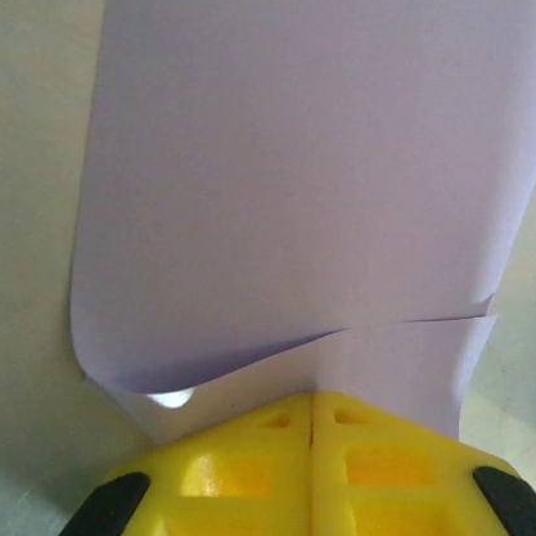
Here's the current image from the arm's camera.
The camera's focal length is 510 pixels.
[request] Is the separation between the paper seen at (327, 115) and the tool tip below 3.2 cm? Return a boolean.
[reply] False
